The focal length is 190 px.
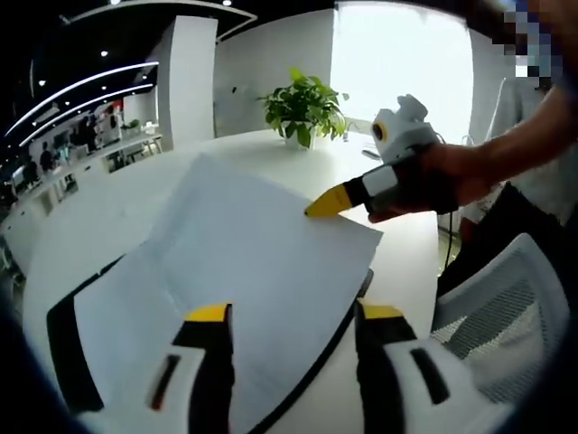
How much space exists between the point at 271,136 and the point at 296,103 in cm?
45.9

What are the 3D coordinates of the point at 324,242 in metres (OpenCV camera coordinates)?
(0.032, 0.026, 0.186)

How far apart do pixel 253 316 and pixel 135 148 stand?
4.240 meters

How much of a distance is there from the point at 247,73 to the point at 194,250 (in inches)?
132.97

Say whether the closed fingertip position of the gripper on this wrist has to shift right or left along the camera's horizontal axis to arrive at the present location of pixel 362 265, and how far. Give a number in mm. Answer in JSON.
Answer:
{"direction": "right", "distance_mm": 62}

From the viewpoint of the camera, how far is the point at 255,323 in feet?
0.529

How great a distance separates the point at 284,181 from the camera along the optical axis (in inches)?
19.14

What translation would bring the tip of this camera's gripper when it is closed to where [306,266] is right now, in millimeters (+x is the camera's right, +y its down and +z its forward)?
(10, -11, 64)

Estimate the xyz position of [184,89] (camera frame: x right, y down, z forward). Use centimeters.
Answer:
(-150.4, -177.4, 188.8)

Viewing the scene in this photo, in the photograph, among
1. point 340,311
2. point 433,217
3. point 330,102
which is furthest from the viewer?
point 330,102

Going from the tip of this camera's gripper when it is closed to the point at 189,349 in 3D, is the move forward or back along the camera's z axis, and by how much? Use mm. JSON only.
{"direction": "back", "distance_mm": 66}

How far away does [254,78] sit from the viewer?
8.058ft

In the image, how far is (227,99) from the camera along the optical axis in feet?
9.445

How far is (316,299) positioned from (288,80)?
2.910 metres

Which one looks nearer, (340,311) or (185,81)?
(340,311)

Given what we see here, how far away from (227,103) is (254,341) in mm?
3737

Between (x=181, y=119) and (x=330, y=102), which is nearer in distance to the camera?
(x=330, y=102)

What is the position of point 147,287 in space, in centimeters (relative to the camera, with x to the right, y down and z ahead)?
(-18.3, 9.0, 17.6)

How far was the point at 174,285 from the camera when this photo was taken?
0.187 metres

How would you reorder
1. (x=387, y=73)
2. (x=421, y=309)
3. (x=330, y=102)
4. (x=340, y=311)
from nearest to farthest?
1. (x=340, y=311)
2. (x=421, y=309)
3. (x=330, y=102)
4. (x=387, y=73)

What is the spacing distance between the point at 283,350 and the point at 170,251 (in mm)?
199

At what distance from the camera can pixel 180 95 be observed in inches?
74.28

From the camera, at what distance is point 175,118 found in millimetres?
2019

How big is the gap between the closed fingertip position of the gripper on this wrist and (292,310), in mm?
56

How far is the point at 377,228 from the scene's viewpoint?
1.079 feet

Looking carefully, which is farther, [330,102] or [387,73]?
[387,73]

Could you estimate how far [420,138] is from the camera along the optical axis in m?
0.162
